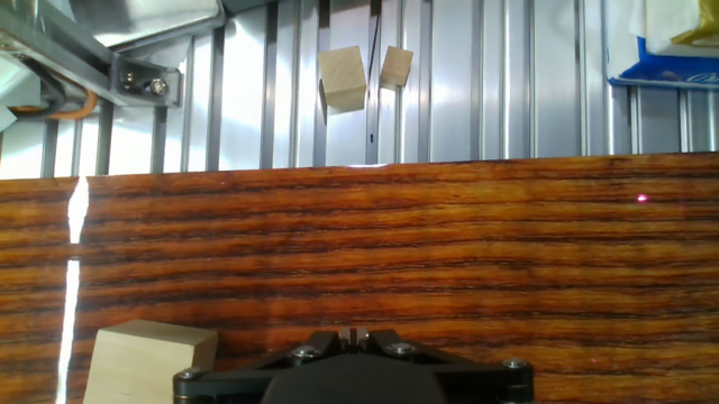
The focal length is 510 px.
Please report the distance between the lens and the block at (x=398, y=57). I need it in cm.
Depth: 37.3 cm.

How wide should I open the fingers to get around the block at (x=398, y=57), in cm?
The block at (x=398, y=57): about 2.0 cm.

